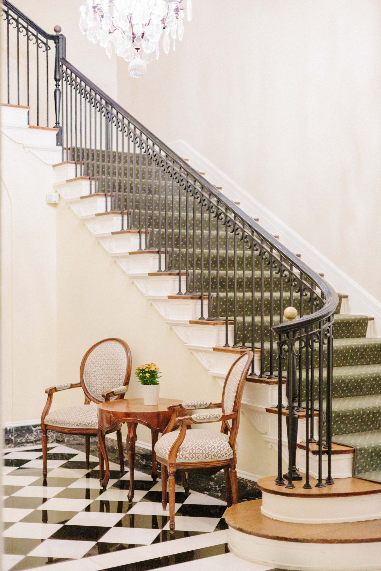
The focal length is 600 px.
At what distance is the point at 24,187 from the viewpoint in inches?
236

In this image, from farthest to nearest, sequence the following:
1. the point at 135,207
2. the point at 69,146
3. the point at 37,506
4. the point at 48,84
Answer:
1. the point at 48,84
2. the point at 69,146
3. the point at 135,207
4. the point at 37,506

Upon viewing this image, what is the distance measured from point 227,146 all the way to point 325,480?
4282 millimetres

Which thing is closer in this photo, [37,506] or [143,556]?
[143,556]

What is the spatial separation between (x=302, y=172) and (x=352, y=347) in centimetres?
199

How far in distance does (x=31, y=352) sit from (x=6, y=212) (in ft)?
4.73

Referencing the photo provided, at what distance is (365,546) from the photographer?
2979mm

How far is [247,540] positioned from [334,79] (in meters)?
3.94

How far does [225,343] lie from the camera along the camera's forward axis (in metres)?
4.21

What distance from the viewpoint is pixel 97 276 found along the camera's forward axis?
5625 mm

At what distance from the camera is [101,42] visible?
5.76 metres

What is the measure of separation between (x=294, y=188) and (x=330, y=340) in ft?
8.85

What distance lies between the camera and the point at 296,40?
572 cm

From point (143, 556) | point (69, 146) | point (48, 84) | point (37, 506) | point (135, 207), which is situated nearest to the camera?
point (143, 556)

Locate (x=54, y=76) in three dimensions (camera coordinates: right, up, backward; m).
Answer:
(-1.48, 2.28, -6.51)

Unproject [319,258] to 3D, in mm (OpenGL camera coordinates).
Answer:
(1190, 247, -5531)

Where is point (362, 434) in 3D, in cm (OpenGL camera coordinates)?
(109, -94, -378)

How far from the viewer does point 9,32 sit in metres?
6.99

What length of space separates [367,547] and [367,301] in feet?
8.12

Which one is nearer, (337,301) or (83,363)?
(337,301)

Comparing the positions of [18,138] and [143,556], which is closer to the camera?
[143,556]

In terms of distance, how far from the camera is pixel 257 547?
121 inches

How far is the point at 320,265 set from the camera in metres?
5.53
